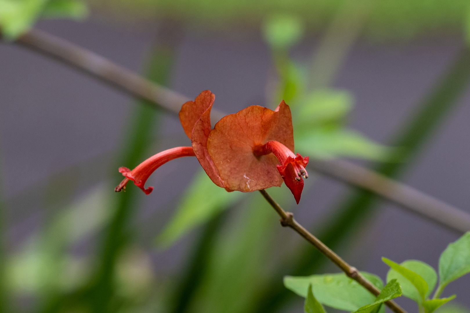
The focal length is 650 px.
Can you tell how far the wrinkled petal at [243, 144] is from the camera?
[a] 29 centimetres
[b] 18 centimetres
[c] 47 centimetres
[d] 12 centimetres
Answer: [b] 18 centimetres
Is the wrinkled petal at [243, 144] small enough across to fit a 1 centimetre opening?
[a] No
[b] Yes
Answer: [a] No
